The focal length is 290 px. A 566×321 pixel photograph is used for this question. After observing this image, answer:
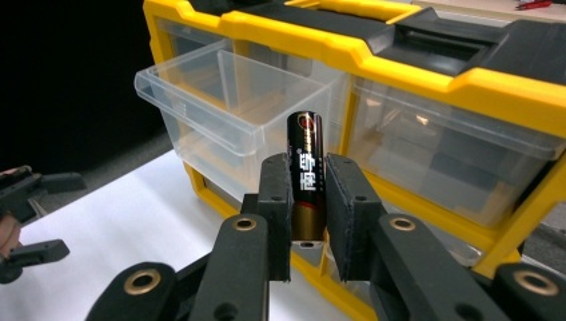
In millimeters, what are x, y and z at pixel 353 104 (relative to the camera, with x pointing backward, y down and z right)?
(-214, -41, 53)

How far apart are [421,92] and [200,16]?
0.689 ft

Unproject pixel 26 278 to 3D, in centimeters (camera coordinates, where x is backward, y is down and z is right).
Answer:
(-39.3, 16.0, -34.9)

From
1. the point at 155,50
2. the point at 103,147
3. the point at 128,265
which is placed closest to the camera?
the point at 155,50

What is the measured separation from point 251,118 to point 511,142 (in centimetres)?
19.1

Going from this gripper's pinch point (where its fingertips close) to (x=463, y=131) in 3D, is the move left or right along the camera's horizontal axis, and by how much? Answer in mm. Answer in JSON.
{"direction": "right", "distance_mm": 93}

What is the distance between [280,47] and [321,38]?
3.7 centimetres

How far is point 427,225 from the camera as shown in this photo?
21.3cm

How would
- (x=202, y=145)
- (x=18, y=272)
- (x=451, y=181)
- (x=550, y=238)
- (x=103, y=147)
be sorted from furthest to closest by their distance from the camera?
(x=103, y=147) → (x=550, y=238) → (x=18, y=272) → (x=202, y=145) → (x=451, y=181)

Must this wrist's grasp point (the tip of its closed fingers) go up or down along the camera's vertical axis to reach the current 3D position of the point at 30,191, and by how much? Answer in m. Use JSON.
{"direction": "down", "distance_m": 0.025}

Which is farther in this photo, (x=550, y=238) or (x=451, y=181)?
(x=550, y=238)

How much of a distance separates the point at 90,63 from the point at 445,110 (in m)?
1.451

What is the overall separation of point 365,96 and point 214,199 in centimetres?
34.0

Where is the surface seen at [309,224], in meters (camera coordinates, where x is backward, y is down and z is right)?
(-0.095, 0.021, 0.009)

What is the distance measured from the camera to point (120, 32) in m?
1.261

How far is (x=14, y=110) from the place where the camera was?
1.098 m

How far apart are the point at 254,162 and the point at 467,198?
0.142 metres

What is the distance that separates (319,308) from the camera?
14.24 inches

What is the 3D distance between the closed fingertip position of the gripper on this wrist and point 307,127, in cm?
2.4

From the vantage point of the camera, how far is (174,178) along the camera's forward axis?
54.4 cm

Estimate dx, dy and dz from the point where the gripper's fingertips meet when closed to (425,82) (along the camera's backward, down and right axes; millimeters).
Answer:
(-50, -53, 72)

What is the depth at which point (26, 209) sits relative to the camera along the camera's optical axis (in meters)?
0.316

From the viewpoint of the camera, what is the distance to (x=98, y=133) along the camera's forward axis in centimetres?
140.3

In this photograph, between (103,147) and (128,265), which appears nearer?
(128,265)

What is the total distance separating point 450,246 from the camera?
206 mm

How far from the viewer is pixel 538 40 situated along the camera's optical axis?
189 mm

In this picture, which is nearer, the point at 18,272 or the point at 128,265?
the point at 18,272
